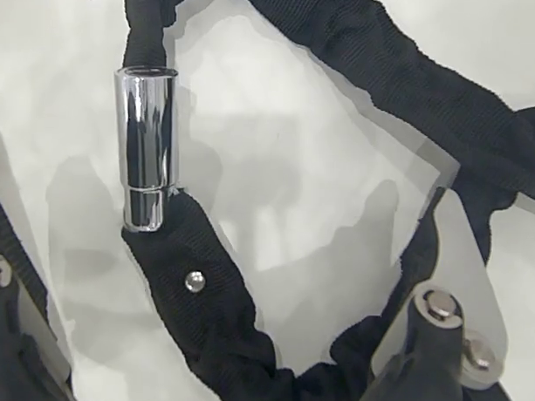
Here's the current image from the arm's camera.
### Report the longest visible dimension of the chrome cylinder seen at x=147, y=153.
50 mm.

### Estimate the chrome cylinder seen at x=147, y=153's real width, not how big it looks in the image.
17 mm.

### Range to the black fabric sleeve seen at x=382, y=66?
140 mm.

